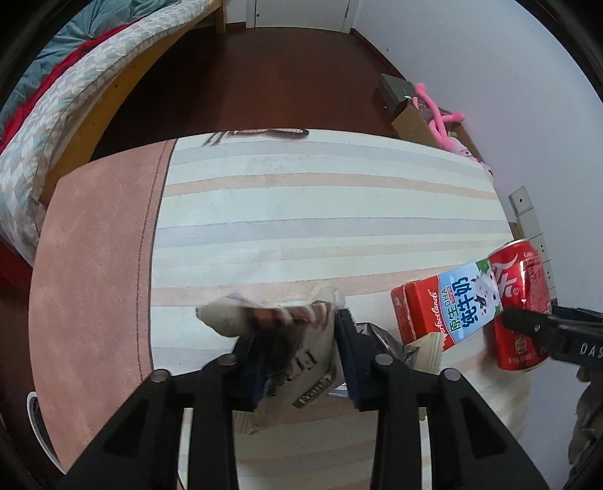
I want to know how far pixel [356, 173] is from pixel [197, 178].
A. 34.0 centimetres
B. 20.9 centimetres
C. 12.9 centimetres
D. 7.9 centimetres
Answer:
C
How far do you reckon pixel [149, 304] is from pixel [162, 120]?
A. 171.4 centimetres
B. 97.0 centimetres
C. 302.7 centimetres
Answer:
B
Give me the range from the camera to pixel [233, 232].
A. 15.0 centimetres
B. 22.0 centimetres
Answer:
A
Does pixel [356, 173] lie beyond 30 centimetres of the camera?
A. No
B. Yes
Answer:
A
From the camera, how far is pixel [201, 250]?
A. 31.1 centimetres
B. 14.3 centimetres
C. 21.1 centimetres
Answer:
B
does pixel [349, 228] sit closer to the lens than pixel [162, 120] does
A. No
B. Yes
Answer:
B
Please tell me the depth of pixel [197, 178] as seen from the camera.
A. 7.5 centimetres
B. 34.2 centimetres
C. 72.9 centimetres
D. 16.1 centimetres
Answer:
D
